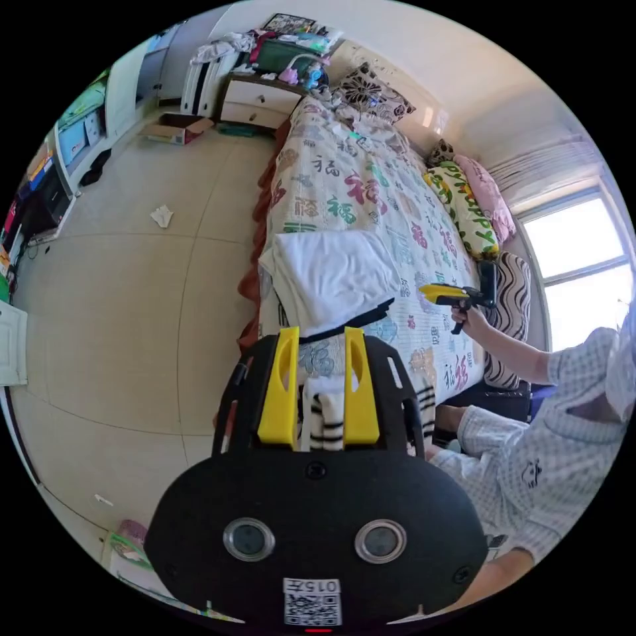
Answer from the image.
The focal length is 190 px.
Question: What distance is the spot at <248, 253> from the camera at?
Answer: 65cm

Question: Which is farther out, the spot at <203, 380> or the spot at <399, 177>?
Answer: The spot at <399, 177>

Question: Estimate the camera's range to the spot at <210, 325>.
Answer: 56cm

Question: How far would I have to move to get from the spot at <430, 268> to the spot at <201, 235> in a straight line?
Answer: 97cm

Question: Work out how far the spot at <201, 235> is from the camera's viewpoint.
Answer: 57cm

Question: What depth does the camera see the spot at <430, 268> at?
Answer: 74cm

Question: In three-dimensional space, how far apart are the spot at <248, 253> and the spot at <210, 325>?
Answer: 31cm

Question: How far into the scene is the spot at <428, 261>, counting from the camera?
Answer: 73cm

